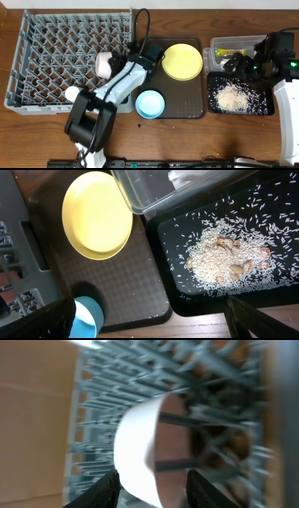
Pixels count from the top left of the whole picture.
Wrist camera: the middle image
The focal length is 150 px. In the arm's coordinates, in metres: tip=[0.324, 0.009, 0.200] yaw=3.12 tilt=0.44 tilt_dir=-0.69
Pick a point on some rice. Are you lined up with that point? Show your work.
Rice: pixel (224, 258)
Going straight down, the gripper lands at: (187, 255)
Gap right in the image ≈ 0.064 m
Gap up in the image ≈ -0.002 m
Image right, in the arm's axes = (cos(yaw), sin(yaw)) = (cos(3.12), sin(3.12)) = (-1.000, 0.022)
Image up, in the arm's axes = (-sin(yaw), cos(yaw)) = (-0.022, -1.000)
Move = gap right × image right + gap up × image up = 0.064 × (-1.000, 0.022) + (-0.002) × (-0.022, -1.000) = (-0.064, 0.003) m
New position = tip + move = (0.324, 0.009) + (-0.064, 0.003) = (0.260, 0.012) m
Distance to move = √((-0.064)² + 0.003²) = 0.064 m
Lined up (within 0.02 m)? 0.064 ≥ 0.02, so no
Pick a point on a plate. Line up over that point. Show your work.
Plate: pixel (98, 214)
Going straight down, the gripper lands at: (187, 255)
Gap right in the image ≈ -0.197 m
Gap up in the image ≈ 0.081 m
Image right, in the arm's axes = (cos(yaw), sin(yaw)) = (cos(3.12), sin(3.12)) = (-1.000, 0.022)
Image up, in the arm's axes = (-sin(yaw), cos(yaw)) = (-0.022, -1.000)
Move = gap right × image right + gap up × image up = -0.197 × (-1.000, 0.022) + 0.081 × (-0.022, -1.000) = (0.195, -0.085) m
New position = tip + move = (0.324, 0.009) + (0.195, -0.085) = (0.519, -0.076) m
Distance to move = √(0.195² + (-0.085)²) = 0.213 m
Already lined up (within 0.02 m)? 0.213 ≥ 0.02, so no
